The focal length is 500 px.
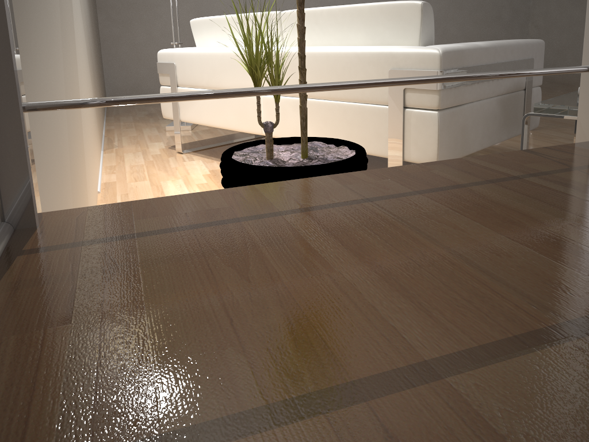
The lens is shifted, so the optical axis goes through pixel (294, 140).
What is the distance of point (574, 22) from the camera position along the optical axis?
6.77 metres

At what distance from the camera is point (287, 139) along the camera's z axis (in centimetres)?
145

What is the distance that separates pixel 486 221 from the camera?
1.55 feet

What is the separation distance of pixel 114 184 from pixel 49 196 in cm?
152

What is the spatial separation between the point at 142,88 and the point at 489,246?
5.75 metres

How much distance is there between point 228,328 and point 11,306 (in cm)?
16

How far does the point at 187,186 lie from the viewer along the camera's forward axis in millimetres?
2186

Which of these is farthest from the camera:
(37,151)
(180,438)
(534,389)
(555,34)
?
(555,34)

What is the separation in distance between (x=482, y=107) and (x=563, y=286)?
159cm

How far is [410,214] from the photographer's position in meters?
0.50

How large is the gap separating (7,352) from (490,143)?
73.9 inches

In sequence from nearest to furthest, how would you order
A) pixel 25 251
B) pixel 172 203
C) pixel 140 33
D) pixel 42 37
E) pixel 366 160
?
pixel 25 251
pixel 172 203
pixel 42 37
pixel 366 160
pixel 140 33

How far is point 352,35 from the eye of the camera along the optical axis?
2.01 meters

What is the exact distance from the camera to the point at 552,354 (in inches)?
10.9

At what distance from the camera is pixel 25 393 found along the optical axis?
26cm

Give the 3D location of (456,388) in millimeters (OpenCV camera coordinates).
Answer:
(82, 125, 253)

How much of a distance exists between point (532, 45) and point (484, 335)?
2070mm

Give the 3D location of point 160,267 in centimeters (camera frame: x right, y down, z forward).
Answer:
(-11, 10, 40)

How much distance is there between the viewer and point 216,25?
2.62m

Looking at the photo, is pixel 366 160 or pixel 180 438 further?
pixel 366 160

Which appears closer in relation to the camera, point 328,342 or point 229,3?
point 328,342

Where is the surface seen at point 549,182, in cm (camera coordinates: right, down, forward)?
(30, 5, 58)

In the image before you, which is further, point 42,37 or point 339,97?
point 339,97
